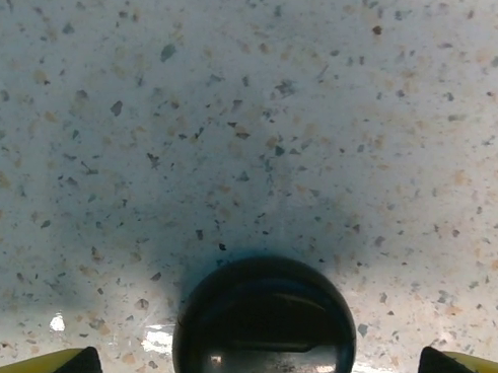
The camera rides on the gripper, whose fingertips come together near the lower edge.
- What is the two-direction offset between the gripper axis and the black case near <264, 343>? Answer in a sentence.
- The lateral and vertical move bringing the gripper in line with the black case near <264, 343> is 0.1 centimetres right and 0.7 centimetres up.
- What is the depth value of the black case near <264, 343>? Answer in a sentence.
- The picture puts the black case near <264, 343> at a depth of 9.1 centimetres.
